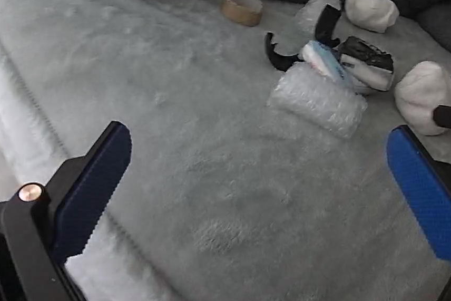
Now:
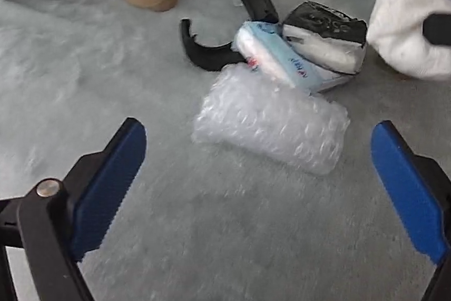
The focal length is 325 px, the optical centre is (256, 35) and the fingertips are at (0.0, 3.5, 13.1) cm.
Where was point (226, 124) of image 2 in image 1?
[291, 94]
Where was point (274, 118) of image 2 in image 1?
[321, 95]
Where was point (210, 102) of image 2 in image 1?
[284, 80]
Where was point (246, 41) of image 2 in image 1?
[309, 53]
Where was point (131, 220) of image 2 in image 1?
[223, 141]
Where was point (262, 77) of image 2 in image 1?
[317, 72]
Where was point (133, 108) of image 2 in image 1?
[230, 81]
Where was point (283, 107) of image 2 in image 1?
[327, 90]
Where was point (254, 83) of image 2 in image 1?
[312, 73]
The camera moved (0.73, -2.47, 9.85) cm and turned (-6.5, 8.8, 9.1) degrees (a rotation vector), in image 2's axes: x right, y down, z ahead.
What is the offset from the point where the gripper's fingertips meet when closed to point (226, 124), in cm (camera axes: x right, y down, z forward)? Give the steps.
Match in image 1: (291, 94)
Lens distortion: small
Without the rotation = (291, 94) rotated by (6.5, -8.8, -9.1) degrees = (247, 54)
Disparity in y = 54 − 124 = -70 px
Pixels from centre = 54 − 35 = 19 px
Depth = (focal length × move down − pixels from centre × move ahead) ÷ disparity = (325 × (-2.47) − 19 × 9.85) ÷ (-70) = (-802.75 − 187.15) ÷ (-70) = -989.9 ÷ (-70) = 14.1 cm
Right of the camera ≈ -1.4 cm
Down from the camera ≈ 4.0 cm
From the fingertips = (right, down, depth) − fingertips = (-1.4, 4.0, 14.1) − (0.0, 3.5, 13.1) = (-1.4, 0.5, 1.0) cm
If I closed now, would that point be between the fingertips? maybe
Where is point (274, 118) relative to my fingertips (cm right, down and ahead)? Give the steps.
Match in image 1: (321, 95)
Lens distortion: small
Without the rotation = (321, 95) rotated by (6.5, -8.8, -9.1) degrees = (275, 50)
Disparity in y = 50 − 118 = -68 px
Pixels from centre = 50 − 35 = 15 px
Depth = (focal length × move down − pixels from centre × move ahead) ÷ disparity = (325 × (-2.47) − 15 × 9.85) ÷ (-68) = (-802.75 − 147.75) ÷ (-68) = -950.5 ÷ (-68) = 14.0 cm
Right of the camera = (x − centre x) × depth ÷ focal length = (274 − 256) × 14.0 ÷ 325 = 0.8 cm
Down from the camera = (y − centre y) × depth ÷ focal length = (118 − 35) × 14.0 ÷ 325 = 3.6 cm
From the fingertips = (right, down, depth) − fingertips = (0.8, 3.6, 14.0) − (0.0, 3.5, 13.1) = (0.8, 0.1, 0.9) cm
If I closed now, would that point be between the fingertips? maybe
